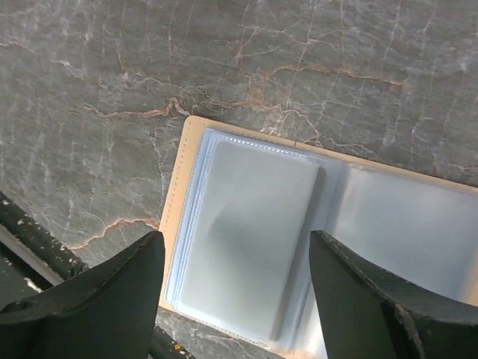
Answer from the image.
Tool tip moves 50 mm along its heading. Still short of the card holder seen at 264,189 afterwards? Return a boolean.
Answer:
false
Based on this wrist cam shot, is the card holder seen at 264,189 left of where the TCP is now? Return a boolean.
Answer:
false
